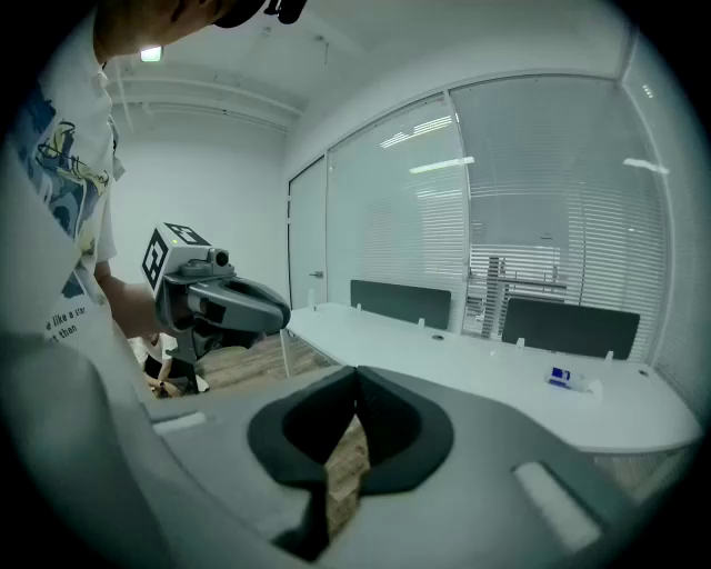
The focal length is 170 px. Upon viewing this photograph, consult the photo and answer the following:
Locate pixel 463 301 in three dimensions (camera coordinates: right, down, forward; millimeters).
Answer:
(590, 103, 826)

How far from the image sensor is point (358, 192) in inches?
50.62

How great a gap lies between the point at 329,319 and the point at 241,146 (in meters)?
2.837

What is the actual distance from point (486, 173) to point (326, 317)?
52.48 inches

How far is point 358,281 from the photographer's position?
1336 mm

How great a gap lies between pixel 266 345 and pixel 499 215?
9.068ft

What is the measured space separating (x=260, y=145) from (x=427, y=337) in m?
3.295

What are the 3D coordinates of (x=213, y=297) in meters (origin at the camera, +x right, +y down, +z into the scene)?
(-0.139, 0.014, 0.134)

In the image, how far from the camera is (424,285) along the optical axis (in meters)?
0.985

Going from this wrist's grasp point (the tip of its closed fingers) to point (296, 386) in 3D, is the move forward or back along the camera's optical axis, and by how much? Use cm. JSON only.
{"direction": "back", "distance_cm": 2.9}

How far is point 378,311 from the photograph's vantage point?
3.994 ft

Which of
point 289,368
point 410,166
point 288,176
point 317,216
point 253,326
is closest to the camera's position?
point 253,326

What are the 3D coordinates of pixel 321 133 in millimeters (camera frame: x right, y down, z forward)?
(-409, -1764, 1575)

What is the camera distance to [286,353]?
1.207 metres

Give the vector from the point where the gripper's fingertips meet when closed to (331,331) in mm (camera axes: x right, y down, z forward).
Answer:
(-135, 227, 829)

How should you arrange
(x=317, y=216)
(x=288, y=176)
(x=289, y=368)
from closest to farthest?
1. (x=289, y=368)
2. (x=317, y=216)
3. (x=288, y=176)

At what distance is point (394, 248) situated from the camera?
1109 mm

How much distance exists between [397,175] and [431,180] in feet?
0.871

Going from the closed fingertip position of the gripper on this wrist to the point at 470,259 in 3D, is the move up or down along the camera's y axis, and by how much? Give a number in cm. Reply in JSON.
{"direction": "up", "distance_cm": 17.9}

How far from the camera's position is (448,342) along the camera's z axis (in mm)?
766

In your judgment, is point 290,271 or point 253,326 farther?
point 290,271

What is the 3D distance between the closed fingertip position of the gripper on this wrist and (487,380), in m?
0.661

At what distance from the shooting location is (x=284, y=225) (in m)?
2.263

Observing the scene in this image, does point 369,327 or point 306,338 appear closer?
point 306,338

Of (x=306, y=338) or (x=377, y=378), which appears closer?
(x=377, y=378)

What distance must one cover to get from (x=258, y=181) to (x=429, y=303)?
272.0 centimetres

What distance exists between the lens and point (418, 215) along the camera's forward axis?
97.1 centimetres
